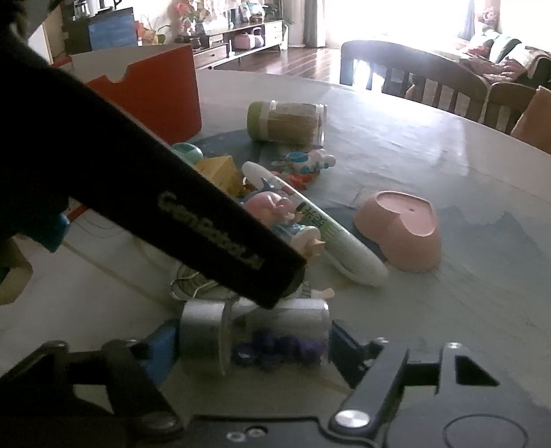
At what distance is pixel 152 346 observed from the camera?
0.097 metres

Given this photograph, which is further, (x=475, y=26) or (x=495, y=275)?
(x=475, y=26)

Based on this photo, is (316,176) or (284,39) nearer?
(316,176)

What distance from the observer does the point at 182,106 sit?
1.107 feet

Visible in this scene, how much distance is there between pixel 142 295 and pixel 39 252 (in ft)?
0.398

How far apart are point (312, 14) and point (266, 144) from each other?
473.9 centimetres

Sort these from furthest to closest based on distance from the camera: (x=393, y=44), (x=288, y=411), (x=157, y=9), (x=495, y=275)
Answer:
(x=157, y=9)
(x=393, y=44)
(x=495, y=275)
(x=288, y=411)

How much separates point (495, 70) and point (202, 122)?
195.1cm

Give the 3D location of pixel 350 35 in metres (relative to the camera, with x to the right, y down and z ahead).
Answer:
(1.137, -2.785, 4.198)

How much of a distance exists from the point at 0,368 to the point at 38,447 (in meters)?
0.186

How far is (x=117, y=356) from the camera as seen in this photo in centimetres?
7.7

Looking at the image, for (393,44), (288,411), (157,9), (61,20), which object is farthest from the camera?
(157,9)

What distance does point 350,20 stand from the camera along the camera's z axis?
4039mm

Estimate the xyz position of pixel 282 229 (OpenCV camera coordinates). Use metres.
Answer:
(0.004, 0.004, 0.208)

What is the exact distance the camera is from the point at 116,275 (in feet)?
0.691

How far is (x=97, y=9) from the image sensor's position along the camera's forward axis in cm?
179.5

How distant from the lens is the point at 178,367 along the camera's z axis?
162mm

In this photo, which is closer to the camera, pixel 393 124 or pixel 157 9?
pixel 393 124

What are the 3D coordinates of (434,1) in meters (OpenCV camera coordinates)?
(2.170, -3.031, 3.280)

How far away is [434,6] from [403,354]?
4918mm

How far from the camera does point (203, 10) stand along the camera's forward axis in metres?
2.791

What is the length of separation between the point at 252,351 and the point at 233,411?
0.034 metres

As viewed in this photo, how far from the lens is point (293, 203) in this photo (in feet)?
0.734
